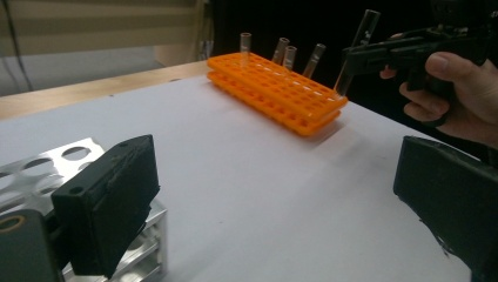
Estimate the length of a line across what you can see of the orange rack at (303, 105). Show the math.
Real span ≈ 25.0 cm
Edge pixels: (209, 59), (332, 120)
Apparent span = √((332 − 209)² + (120 − 59)²) = 137 px
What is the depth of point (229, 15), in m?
1.39
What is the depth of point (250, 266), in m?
0.22
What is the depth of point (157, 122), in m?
0.36
